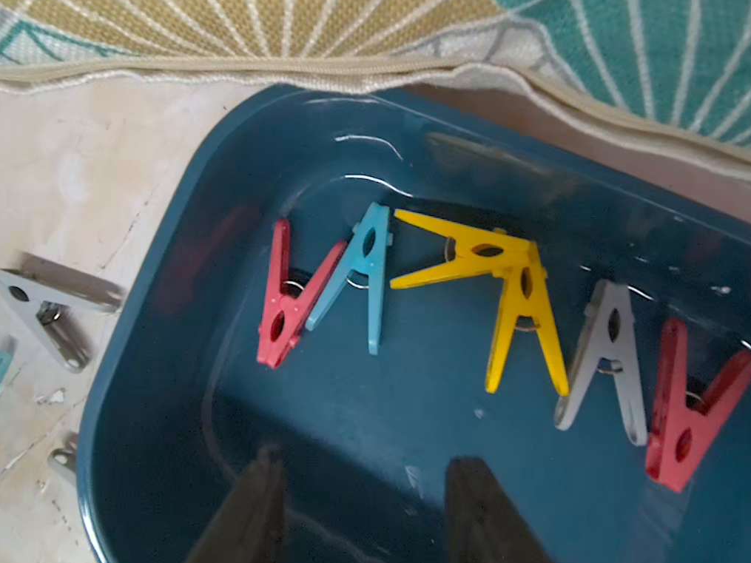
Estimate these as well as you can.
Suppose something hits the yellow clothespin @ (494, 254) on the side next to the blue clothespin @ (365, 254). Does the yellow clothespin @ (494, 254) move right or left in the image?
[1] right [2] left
[1]
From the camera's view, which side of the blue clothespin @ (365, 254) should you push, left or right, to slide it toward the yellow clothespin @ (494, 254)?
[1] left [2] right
[1]
